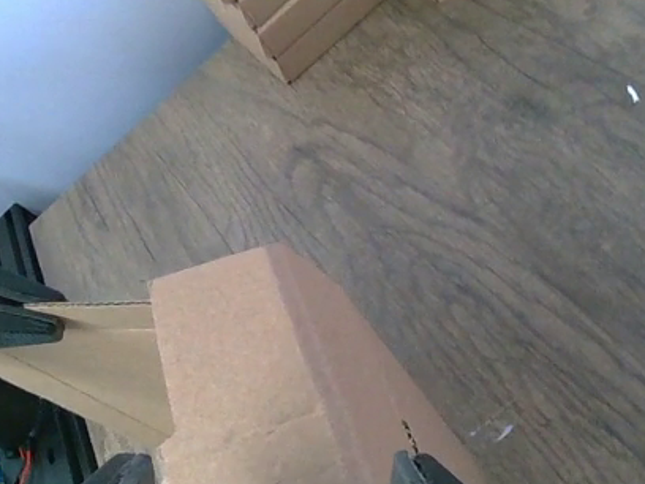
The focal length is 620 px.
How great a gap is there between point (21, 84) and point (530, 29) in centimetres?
51.2

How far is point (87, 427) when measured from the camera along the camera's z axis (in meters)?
0.492

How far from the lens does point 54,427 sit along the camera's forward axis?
1.605 ft

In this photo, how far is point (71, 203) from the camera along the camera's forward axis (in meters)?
0.663

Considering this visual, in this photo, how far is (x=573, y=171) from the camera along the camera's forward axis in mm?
411

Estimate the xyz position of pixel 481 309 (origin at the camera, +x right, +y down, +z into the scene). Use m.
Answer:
(0.098, 0.042, 0.392)

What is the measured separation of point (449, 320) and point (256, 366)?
290 mm

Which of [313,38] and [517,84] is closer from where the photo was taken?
[517,84]

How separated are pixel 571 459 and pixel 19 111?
63.3cm

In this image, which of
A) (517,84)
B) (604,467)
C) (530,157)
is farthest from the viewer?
(517,84)

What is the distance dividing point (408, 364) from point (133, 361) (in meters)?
0.222

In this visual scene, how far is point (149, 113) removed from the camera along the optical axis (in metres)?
0.674

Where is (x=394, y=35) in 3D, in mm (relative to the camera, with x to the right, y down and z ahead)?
(61, -179, 552)

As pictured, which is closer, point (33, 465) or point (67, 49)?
point (33, 465)

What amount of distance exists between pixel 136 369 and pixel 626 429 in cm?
25.2

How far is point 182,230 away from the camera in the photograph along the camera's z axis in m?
0.556

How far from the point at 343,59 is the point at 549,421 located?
1.184 ft

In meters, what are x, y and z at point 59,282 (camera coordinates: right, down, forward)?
(-0.268, 0.041, 0.603)

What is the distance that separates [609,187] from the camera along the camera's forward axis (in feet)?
1.295

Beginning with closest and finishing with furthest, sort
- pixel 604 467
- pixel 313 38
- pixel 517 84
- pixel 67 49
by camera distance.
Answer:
1. pixel 604 467
2. pixel 517 84
3. pixel 313 38
4. pixel 67 49

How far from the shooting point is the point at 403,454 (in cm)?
9.3

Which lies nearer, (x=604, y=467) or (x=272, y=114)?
(x=604, y=467)

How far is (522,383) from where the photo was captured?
14.12 inches
